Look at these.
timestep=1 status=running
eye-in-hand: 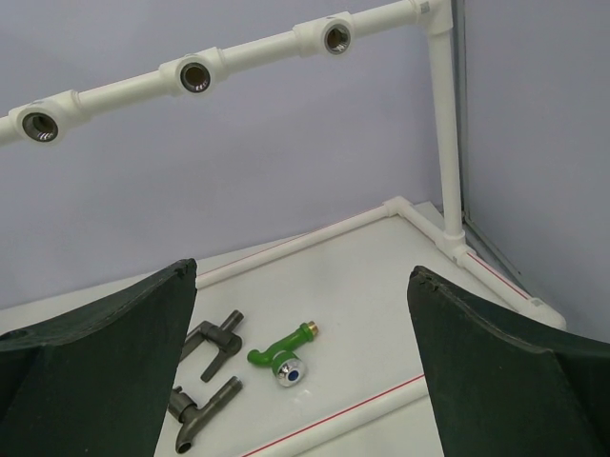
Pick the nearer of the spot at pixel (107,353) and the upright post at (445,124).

The spot at pixel (107,353).

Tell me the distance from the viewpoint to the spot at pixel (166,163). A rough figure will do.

~70 cm.

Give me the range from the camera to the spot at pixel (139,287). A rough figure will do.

~11 cm.

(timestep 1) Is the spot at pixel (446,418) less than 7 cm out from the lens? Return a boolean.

False

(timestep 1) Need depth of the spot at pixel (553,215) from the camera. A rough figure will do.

~50 cm.

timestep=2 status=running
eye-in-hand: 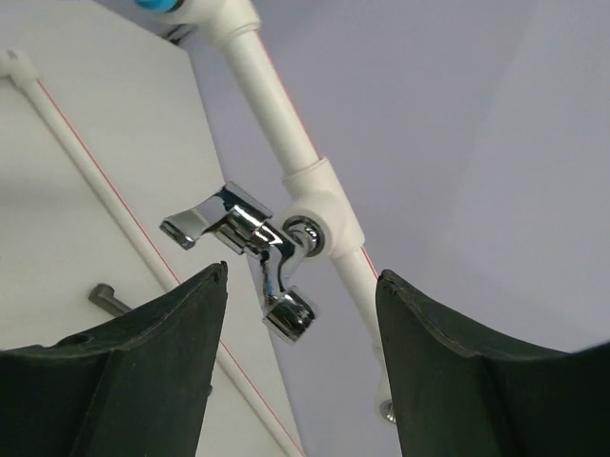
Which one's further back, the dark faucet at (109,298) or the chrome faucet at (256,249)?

The dark faucet.

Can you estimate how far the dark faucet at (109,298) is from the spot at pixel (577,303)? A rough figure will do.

~66 cm.

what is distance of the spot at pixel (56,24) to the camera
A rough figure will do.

~57 cm.

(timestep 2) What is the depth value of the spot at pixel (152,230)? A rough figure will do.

~60 cm.

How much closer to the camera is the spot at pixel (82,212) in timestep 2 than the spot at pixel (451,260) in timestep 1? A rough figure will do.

9 cm.

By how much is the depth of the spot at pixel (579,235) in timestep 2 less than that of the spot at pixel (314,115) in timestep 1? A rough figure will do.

12 cm.

